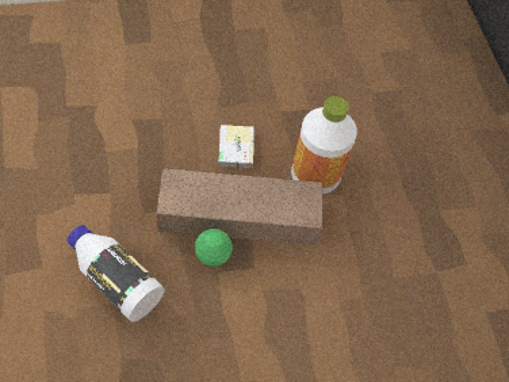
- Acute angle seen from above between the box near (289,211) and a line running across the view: 3°
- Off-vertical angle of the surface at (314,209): 89°
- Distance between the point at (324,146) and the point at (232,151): 15.2 cm
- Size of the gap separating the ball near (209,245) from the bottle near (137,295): 6.1 cm
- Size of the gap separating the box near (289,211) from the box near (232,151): 4.3 cm
